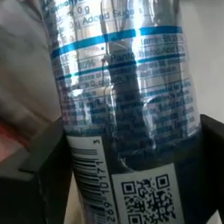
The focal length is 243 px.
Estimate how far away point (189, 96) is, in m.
0.08
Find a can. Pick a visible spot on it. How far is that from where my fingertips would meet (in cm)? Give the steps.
Where the fingertips would meet: pixel (136, 129), depth ~ 10.9 cm
Can: pixel (117, 104), depth ~ 7.4 cm
Forward = object depth - fingertip depth = 7.4 - 10.9 = -3.5 cm
Right of the fingertips ~ -0.9 cm
Down from the fingertips ~ -1.4 cm
Total distance = sqrt(forward**2 + right**2 + down**2) = sqrt((-3.5)**2 + (-0.9)**2 + (-1.4)**2) = 3.9 cm
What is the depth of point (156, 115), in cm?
7.5
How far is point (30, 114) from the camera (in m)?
0.27
